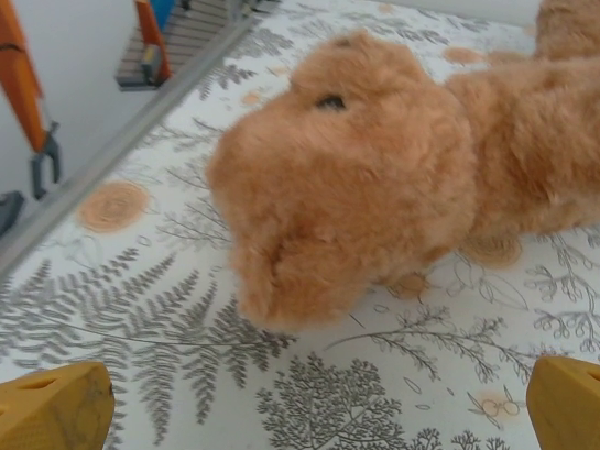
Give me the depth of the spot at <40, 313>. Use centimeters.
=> Roughly 22 centimeters
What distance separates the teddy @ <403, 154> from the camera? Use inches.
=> Roughly 6 inches
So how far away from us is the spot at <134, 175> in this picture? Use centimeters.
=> Roughly 28 centimeters
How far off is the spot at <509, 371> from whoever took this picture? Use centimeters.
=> Roughly 19 centimeters
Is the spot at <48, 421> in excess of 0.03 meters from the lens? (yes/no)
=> Yes
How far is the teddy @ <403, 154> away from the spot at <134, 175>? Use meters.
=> Roughly 0.19 meters
